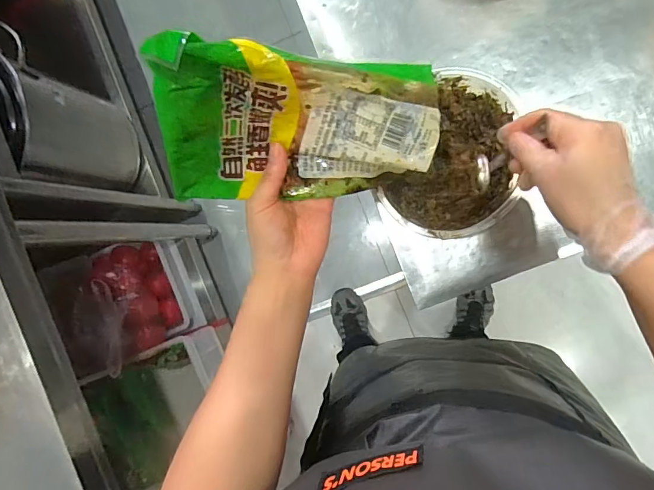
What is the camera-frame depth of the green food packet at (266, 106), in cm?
32.0
